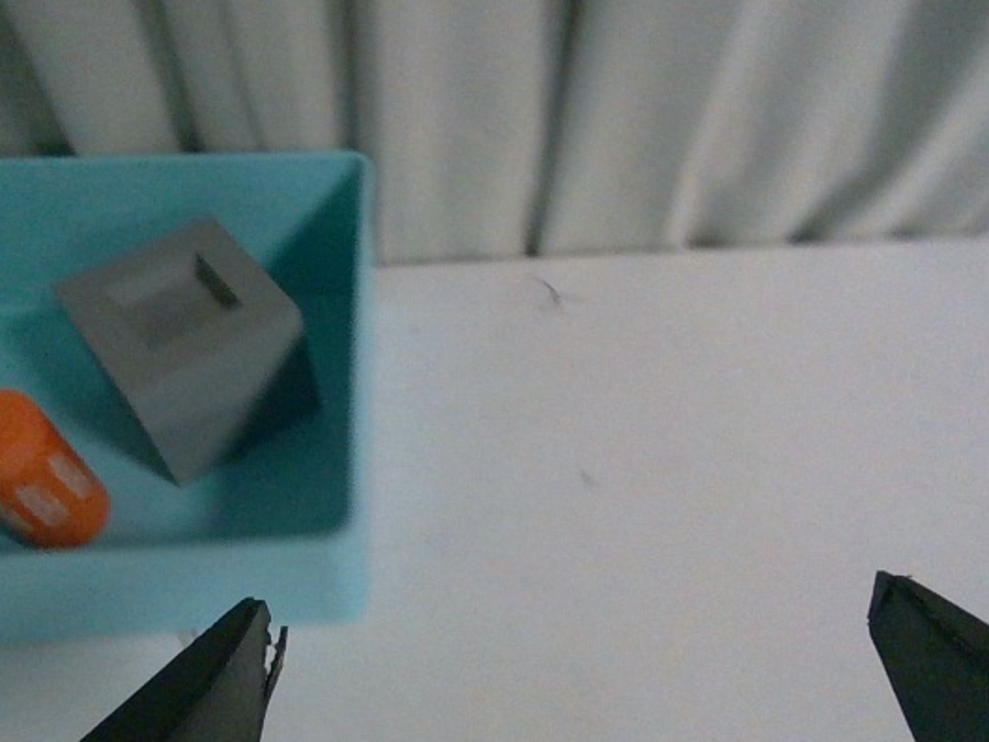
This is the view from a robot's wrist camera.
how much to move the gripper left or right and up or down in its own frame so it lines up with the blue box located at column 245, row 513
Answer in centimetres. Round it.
left: 13 / down: 16
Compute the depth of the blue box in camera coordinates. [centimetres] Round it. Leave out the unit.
39
